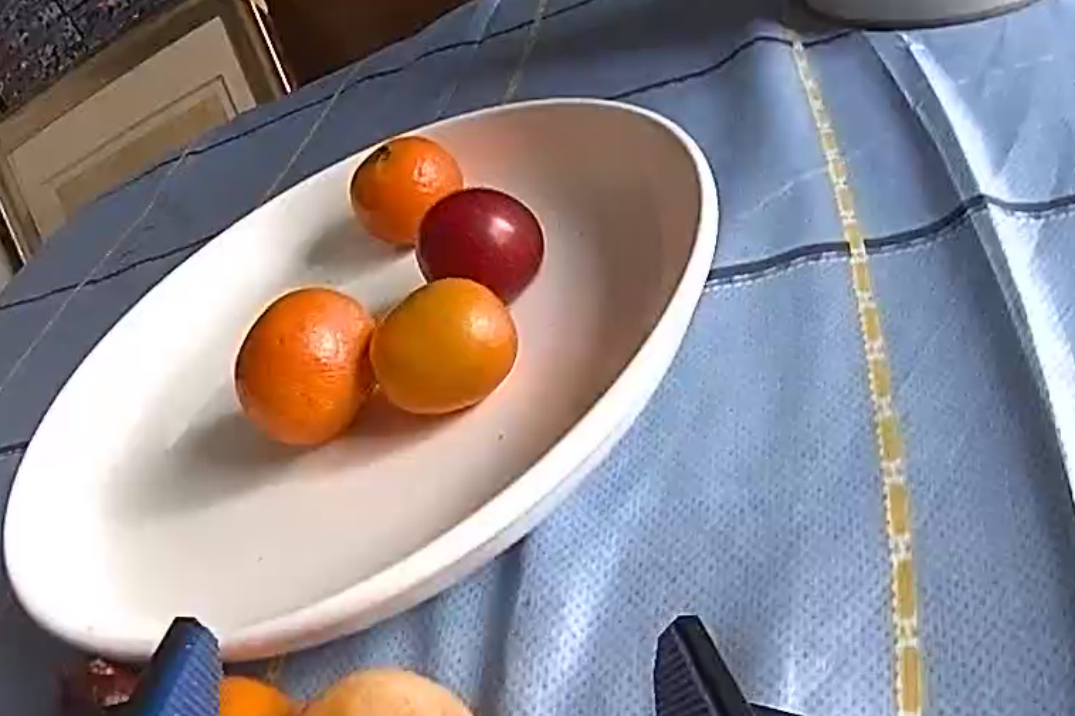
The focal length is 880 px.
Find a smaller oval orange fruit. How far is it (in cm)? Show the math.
Pixel: (392, 190)
Opposite edges: (366, 229), (436, 144)
Span in pixels = √((436 − 366)² + (229 − 144)²) = 110 px
Real span ≈ 4.3 cm
Depth = focal length × real span / span in pixels = 880 × 4.3 / 110 = 34.4 cm
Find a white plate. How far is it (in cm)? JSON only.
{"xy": [155, 505], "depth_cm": 29.3}
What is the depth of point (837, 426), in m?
0.193
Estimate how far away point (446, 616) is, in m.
0.209
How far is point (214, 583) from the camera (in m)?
0.243
